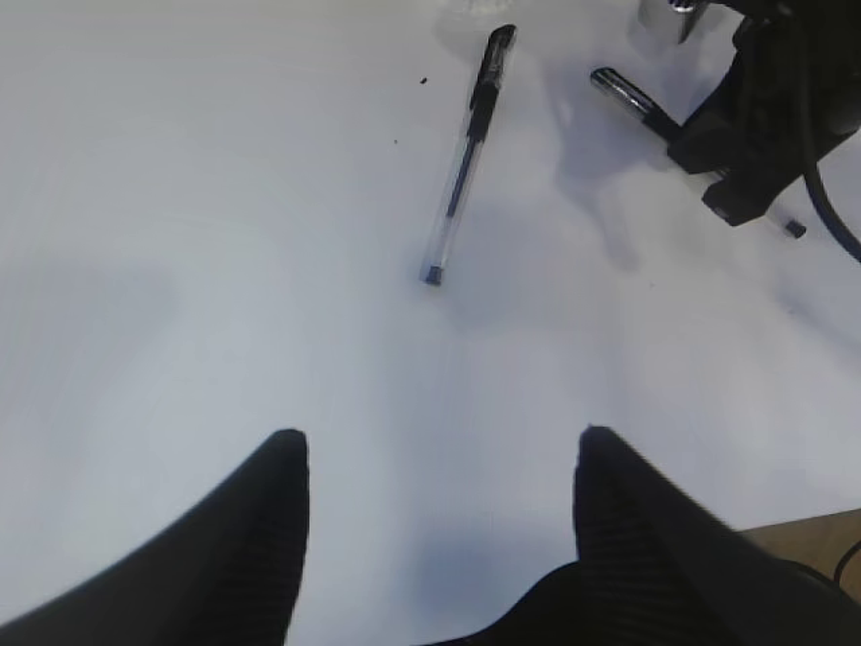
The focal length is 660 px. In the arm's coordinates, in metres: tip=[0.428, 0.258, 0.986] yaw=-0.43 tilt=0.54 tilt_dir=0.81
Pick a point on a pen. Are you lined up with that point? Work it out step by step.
Pen: at (501, 41)
Spot straight below the gripper: (355, 423)
Offset right in the picture ≈ 0.074 m
Offset up in the picture ≈ 0.206 m
Picture right, in the arm's axes = (cos(yaw), sin(yaw)) = (cos(-0.43), sin(-0.43)) = (0.909, -0.417)
Picture up, in the arm's axes = (-sin(yaw), cos(yaw)) = (0.417, 0.909)
Move = offset right * picture right + offset up * picture up = 0.074 * (0.909, -0.417) + 0.206 * (0.417, 0.909) = (0.153, 0.156) m
New position = tip + move = (0.428, 0.258) + (0.153, 0.156) = (0.581, 0.414) m
Distance to move = sqrt(0.153^2 + 0.156^2) = 0.219 m
Lined up (within 0.02 m)? 0.219 >= 0.02, so no
